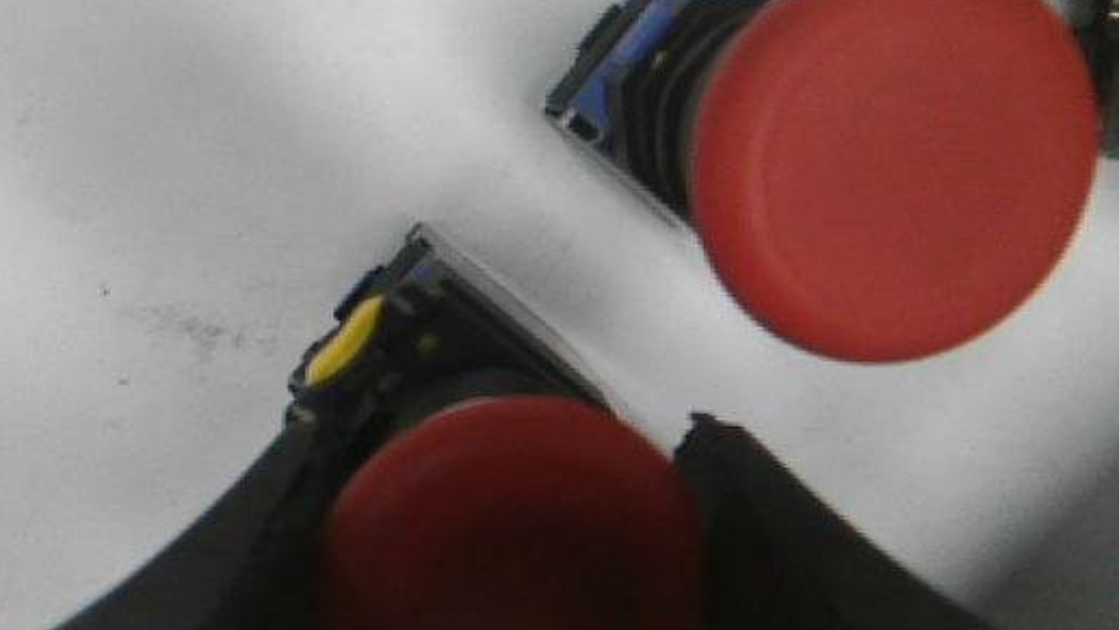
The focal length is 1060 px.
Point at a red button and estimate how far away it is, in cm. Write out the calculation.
Location: (892, 165)
Opposite edges: (743, 304), (1041, 5)
Span in pixels = √((1041 − 743)² + (304 − 5)²) = 422 px
Physical span ≈ 3.7 cm
Depth = focal length × physical span / span in pixels = 1060 × 3.7 / 422 = 9.3 cm
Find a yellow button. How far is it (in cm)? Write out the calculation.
Location: (345, 345)
Opposite edges: (309, 385), (382, 302)
Span in pixels = √((382 − 309)² + (385 − 302)²) = 111 px
Physical span ≈ 1.4 cm
Depth = focal length × physical span / span in pixels = 1060 × 1.4 / 111 = 13.4 cm
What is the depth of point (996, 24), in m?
0.094
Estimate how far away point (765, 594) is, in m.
0.095
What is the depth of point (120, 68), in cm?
15.4
